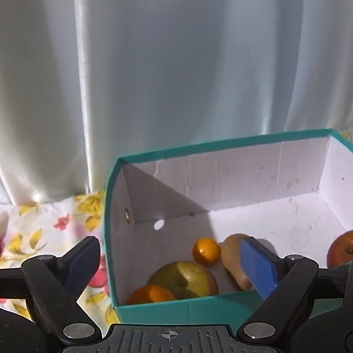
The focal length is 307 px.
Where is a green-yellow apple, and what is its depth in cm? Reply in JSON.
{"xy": [186, 277], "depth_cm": 26.6}
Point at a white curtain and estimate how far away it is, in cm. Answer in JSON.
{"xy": [127, 41], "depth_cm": 36.3}
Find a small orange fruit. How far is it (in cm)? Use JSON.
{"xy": [206, 249], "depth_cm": 32.7}
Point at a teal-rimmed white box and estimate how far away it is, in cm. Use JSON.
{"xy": [250, 142], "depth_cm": 36.7}
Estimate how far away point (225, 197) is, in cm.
40.7
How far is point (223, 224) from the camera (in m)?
0.392
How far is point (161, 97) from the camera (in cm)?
42.9
